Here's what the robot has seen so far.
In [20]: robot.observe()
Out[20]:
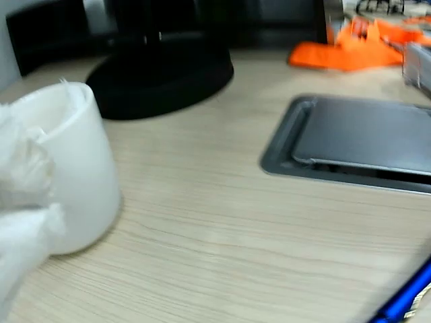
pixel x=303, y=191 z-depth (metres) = 0.251
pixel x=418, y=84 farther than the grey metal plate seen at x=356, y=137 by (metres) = 0.054
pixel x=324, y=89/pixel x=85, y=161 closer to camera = pixel x=85, y=161
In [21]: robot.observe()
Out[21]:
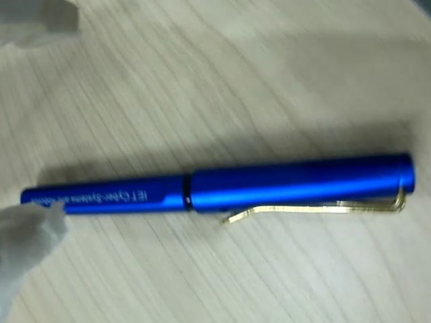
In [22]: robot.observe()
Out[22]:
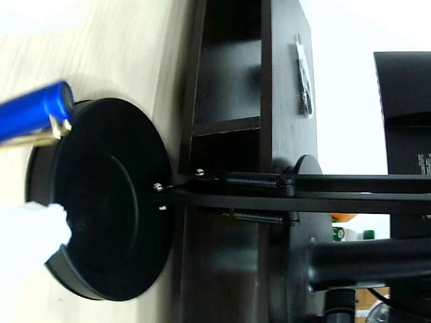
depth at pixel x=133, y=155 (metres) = 0.320
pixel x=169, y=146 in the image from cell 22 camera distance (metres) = 0.412
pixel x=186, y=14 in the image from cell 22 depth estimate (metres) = 0.456
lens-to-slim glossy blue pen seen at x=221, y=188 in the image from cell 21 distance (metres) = 0.112
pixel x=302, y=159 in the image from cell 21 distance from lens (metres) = 0.113
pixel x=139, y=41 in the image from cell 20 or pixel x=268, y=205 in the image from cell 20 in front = pixel x=268, y=205 in the image from cell 20
